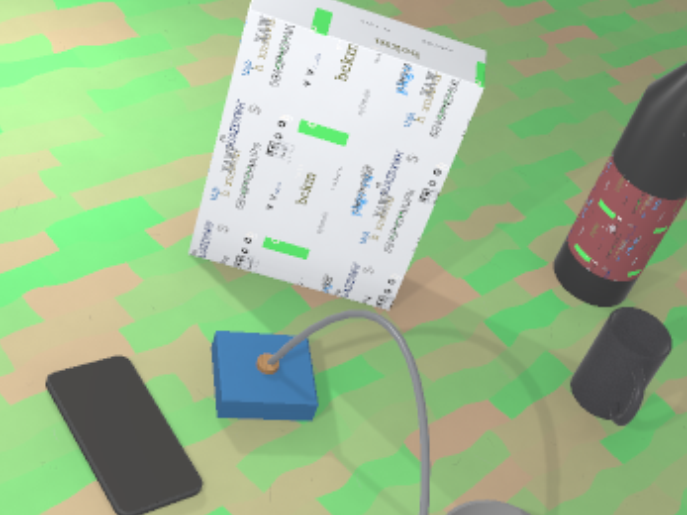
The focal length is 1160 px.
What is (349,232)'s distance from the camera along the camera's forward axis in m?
1.06

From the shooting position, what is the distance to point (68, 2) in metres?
1.33

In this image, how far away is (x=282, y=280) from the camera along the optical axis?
3.638 feet

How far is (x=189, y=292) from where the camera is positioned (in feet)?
3.51

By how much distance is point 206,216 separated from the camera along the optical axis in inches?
42.08

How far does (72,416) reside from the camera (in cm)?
93.1

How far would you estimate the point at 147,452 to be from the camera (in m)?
0.92

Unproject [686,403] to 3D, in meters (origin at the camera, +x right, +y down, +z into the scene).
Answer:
(0.343, 0.146, 1.135)

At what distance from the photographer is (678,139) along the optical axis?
105.7 centimetres

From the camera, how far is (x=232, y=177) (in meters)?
1.03
